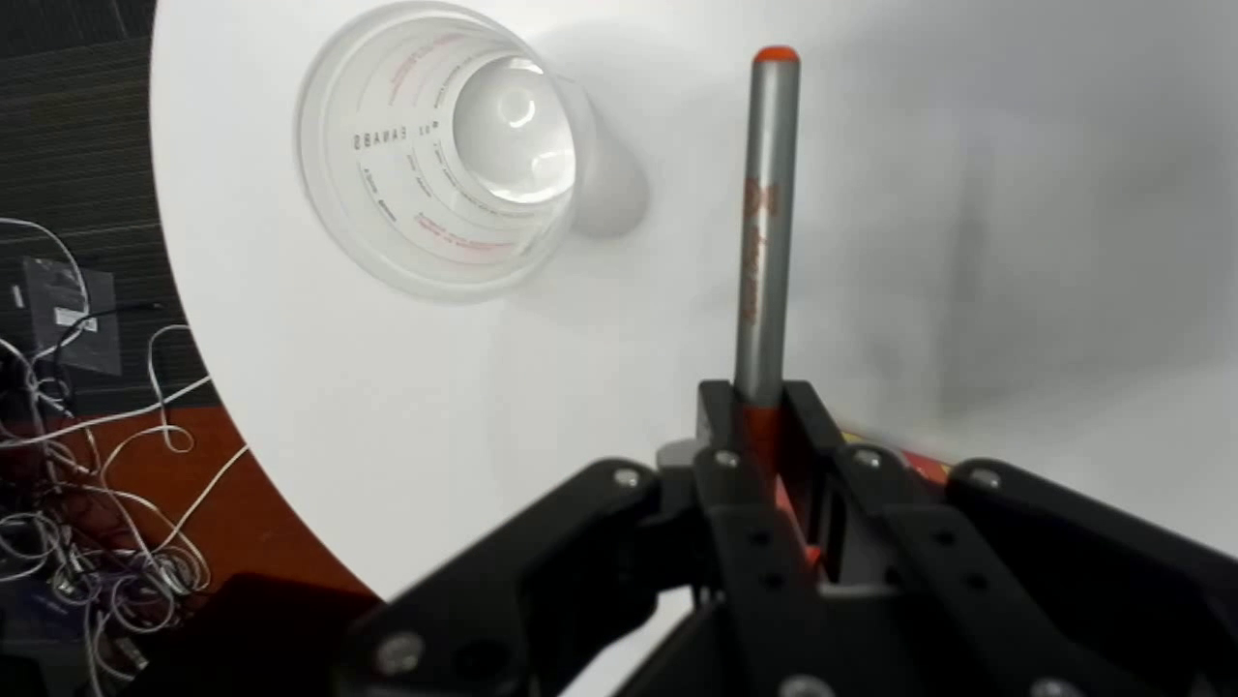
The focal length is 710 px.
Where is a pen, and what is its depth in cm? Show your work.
Location: (768, 228)
Edge pixels: (740, 262), (788, 265)
Apparent span = √((788 − 740)² + (265 − 262)²) = 48 px
Real span ≈ 1.1 cm
Distance from the camera = focal length × real span ÷ apparent span = 710 × 1.1 ÷ 48 = 16.3 cm
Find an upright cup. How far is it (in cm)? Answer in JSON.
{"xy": [430, 164], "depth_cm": 29.9}
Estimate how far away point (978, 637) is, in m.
0.077
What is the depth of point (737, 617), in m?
0.081
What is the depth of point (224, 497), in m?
1.438
